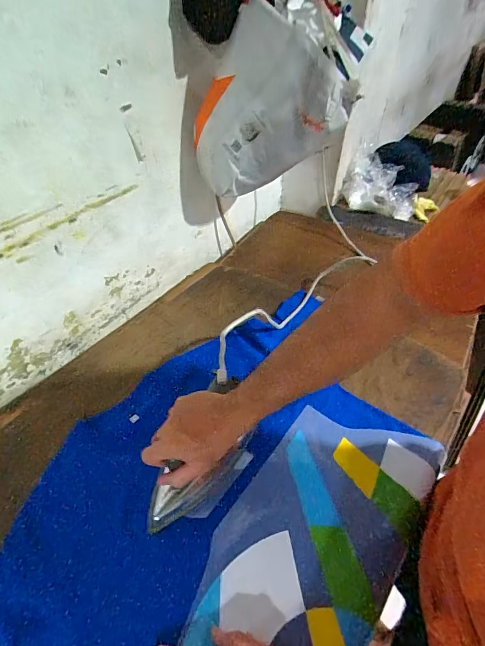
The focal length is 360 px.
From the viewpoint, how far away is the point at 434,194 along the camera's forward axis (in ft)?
3.830

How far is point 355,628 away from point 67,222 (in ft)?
2.241

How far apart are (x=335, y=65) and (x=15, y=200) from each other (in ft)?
1.754

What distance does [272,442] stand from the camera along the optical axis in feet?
1.840

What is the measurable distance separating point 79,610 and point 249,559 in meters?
0.210

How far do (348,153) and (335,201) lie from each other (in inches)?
5.24

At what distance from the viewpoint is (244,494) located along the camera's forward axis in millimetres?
520

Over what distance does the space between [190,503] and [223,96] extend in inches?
26.18

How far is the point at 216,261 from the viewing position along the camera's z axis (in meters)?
0.954

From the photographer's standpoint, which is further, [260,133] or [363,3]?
[363,3]

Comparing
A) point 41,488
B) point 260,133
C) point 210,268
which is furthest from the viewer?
point 210,268

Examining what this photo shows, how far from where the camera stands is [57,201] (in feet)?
1.872

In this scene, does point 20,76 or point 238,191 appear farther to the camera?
point 238,191

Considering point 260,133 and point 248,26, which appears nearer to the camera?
point 248,26

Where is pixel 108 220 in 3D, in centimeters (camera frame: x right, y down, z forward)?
(-24.5, -18.8, 66.3)

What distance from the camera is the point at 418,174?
6.677 feet

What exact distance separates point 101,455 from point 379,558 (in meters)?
0.412

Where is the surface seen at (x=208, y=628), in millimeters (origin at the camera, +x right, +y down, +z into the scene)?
(-39, 347, 412)

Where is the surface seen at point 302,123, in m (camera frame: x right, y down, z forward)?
(0.102, -0.337, 0.614)

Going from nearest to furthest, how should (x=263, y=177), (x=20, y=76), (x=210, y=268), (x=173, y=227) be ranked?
1. (x=20, y=76)
2. (x=263, y=177)
3. (x=173, y=227)
4. (x=210, y=268)

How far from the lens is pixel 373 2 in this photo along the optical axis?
0.760 m

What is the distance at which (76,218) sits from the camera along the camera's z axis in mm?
609

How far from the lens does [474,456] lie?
315 mm
